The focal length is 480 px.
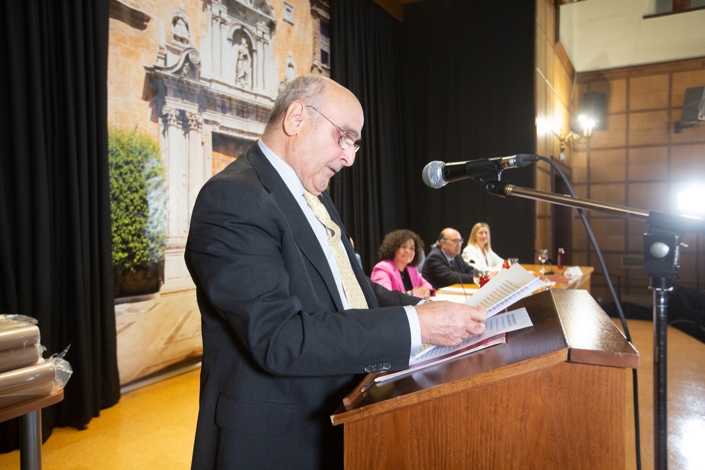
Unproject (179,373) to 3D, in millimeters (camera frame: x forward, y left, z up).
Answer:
(4066, 1449, -1164)

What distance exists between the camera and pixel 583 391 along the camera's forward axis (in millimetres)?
797

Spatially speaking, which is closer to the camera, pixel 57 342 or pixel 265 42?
pixel 57 342

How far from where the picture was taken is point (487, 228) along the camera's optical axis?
577cm

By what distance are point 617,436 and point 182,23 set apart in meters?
4.19

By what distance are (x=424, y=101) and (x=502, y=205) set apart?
1.97 meters

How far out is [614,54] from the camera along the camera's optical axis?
850cm

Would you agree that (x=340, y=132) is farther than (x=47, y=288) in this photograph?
No

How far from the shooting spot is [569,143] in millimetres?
8570

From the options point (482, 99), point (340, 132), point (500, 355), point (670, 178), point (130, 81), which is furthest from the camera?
point (670, 178)

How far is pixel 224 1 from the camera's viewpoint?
4.35 m

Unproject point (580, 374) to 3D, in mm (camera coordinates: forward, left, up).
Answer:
(801, -376, -231)

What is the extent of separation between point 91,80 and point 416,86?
516 centimetres

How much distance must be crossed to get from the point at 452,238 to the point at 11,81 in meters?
3.88

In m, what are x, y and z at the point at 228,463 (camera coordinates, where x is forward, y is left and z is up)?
(1.06, 0.27, -0.50)

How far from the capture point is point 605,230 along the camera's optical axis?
28.8 feet

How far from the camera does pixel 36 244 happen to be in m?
2.89

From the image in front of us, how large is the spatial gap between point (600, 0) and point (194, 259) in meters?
8.51

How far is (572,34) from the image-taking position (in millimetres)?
8531

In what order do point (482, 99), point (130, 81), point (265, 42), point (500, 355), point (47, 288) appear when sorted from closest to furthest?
point (500, 355)
point (47, 288)
point (130, 81)
point (265, 42)
point (482, 99)

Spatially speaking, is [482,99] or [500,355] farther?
[482,99]

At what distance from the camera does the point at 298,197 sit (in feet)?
4.14

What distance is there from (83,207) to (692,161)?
921 centimetres
